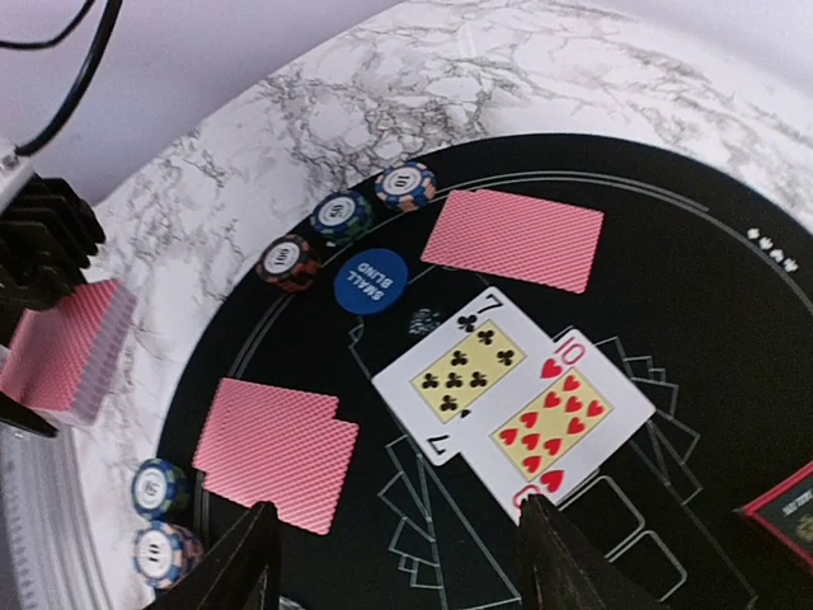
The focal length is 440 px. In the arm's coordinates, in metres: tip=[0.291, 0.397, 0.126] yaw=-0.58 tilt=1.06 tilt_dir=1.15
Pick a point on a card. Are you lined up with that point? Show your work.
Card: at (455, 375)
Going straight down, the gripper lands at: (467, 539)
Error right in the image ~ -0.001 m
Error up in the image ~ 0.085 m
Image right, in the arm's axes = (cos(yaw), sin(yaw)) = (cos(-0.58), sin(-0.58)) = (0.836, -0.548)
Image up, in the arm's axes = (-sin(yaw), cos(yaw)) = (0.548, 0.836)
Move = error right * image right + error up * image up = -0.001 * (0.836, -0.548) + 0.085 * (0.548, 0.836) = (0.046, 0.072) m
Goal = tip + move = (0.291, 0.397) + (0.046, 0.072) = (0.337, 0.469) m
Length of the move = sqrt(0.046**2 + 0.072**2) = 0.085 m
Lined up (within 0.02 m)? 0.085 >= 0.02, so no
